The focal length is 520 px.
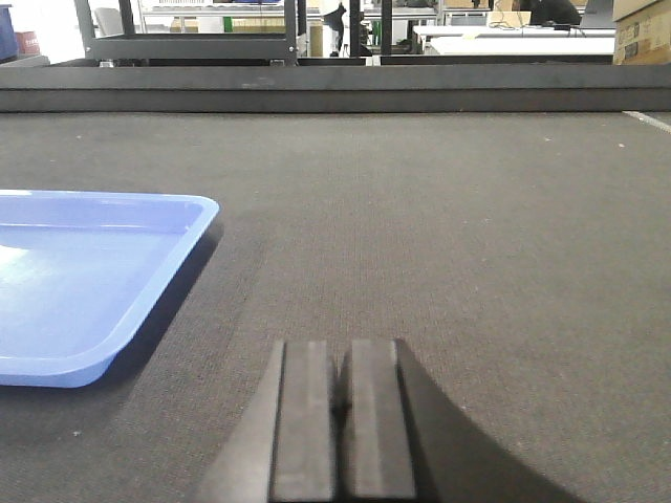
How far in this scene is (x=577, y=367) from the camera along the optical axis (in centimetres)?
31.3

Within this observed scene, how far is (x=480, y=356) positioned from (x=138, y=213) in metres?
0.339

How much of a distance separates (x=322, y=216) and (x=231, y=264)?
0.126 meters

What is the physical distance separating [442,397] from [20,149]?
2.789 feet

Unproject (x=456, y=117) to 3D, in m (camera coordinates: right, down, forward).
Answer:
(0.214, -0.204, 0.909)

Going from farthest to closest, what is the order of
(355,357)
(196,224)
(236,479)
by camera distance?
(196,224)
(355,357)
(236,479)

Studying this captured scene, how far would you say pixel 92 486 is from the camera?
0.838 feet

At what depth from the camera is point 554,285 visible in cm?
40.1

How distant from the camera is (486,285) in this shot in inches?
16.08

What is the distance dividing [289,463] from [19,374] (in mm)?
265

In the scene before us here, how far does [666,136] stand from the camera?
0.763 metres

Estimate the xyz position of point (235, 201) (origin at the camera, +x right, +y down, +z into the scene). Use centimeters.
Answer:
(-11.1, -3.6, 57.8)

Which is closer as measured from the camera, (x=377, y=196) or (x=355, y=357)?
(x=355, y=357)

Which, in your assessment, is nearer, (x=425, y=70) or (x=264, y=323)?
(x=264, y=323)

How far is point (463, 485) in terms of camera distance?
66mm

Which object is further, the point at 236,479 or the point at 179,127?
the point at 179,127

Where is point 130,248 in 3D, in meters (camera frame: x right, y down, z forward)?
(-0.178, 0.013, 0.452)

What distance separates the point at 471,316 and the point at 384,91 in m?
0.642

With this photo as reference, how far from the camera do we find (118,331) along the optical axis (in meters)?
0.311

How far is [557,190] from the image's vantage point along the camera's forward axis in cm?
59.3

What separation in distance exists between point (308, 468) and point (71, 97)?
103.1 cm

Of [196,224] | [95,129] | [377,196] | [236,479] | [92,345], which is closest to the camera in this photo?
[236,479]

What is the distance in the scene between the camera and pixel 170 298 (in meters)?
0.393
